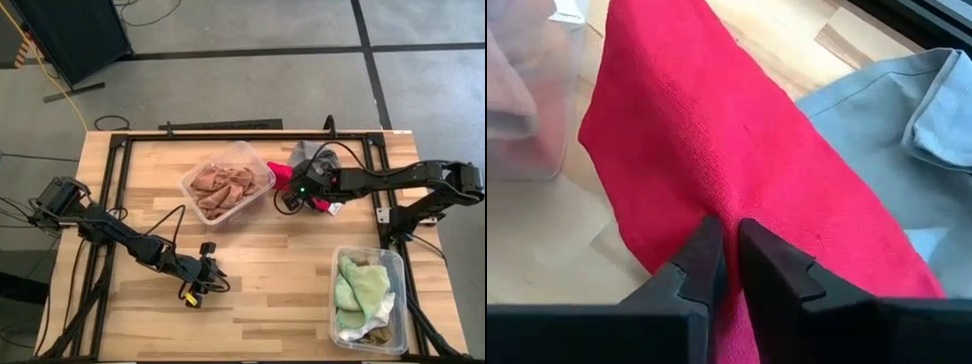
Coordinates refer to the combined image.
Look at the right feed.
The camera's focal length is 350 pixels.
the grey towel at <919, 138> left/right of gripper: Right.
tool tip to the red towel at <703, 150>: 2.8 centimeters.
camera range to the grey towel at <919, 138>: 20.8 centimeters.
